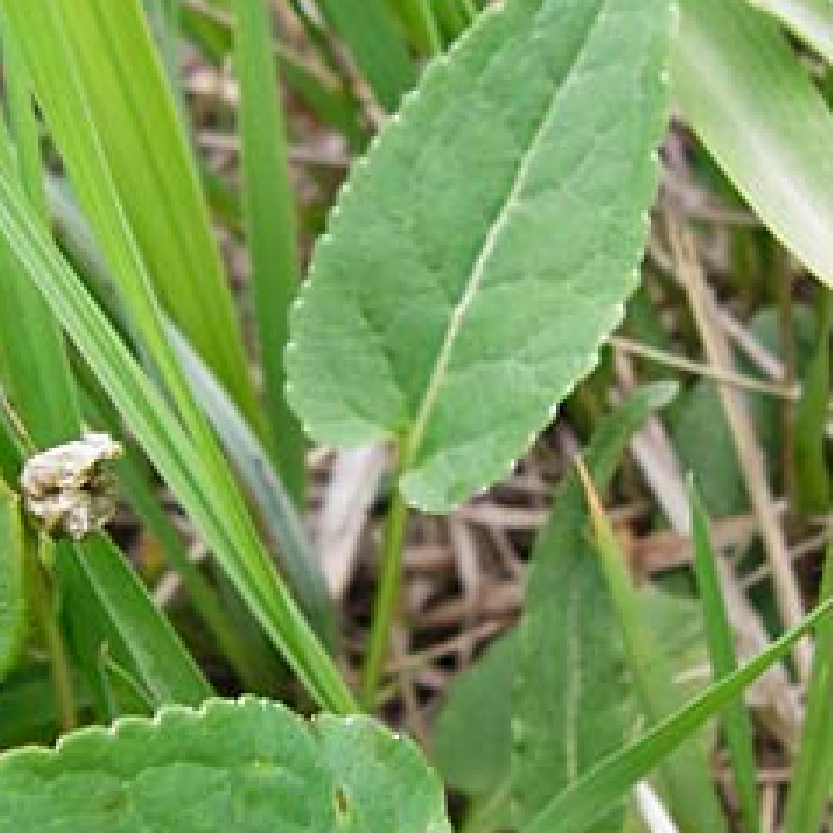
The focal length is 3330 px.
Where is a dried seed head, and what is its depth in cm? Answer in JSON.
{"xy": [71, 484], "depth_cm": 31.0}
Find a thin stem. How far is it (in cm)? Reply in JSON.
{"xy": [386, 593], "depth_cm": 36.1}
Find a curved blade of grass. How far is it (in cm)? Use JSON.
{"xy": [134, 397], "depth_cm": 30.9}
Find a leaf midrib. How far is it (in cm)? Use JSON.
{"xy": [498, 232], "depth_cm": 33.9}
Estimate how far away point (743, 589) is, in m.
0.397
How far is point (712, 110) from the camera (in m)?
0.349
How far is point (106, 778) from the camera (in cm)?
28.3
